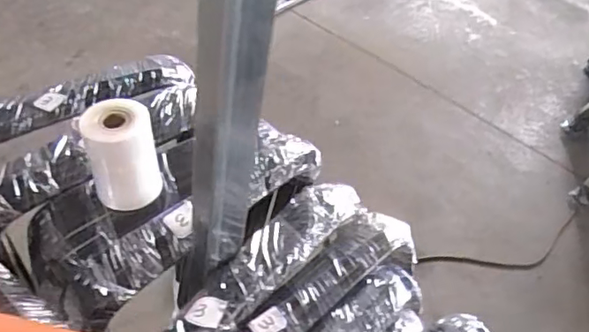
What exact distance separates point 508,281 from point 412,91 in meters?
0.791

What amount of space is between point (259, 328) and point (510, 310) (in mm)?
1180

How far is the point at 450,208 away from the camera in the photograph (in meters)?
1.723

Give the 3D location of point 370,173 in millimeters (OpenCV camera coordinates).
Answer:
(241, 24, 1791)

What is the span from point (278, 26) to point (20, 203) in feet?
5.548

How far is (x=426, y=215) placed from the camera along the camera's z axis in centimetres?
168.9

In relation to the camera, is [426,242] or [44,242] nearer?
[44,242]

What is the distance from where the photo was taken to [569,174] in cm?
186.6

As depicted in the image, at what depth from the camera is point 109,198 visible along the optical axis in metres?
0.607

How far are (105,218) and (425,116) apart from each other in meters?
1.550

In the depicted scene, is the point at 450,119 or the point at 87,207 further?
the point at 450,119

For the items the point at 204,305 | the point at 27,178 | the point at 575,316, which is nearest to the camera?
the point at 204,305

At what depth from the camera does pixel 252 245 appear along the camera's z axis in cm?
62.6

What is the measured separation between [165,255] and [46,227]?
138mm

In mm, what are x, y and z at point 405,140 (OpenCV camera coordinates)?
(372, -84, 1883)

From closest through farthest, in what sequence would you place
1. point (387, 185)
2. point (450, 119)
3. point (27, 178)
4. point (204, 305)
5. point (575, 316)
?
point (204, 305) → point (27, 178) → point (575, 316) → point (387, 185) → point (450, 119)

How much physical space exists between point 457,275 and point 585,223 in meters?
0.496

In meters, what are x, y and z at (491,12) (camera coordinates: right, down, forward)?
(0.858, -0.668, 2.456)

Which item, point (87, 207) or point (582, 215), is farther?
point (582, 215)

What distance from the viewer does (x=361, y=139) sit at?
188.9cm

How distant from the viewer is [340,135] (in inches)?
75.54

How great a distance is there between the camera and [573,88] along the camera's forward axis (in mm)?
2215

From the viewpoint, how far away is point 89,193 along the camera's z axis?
2.100 feet
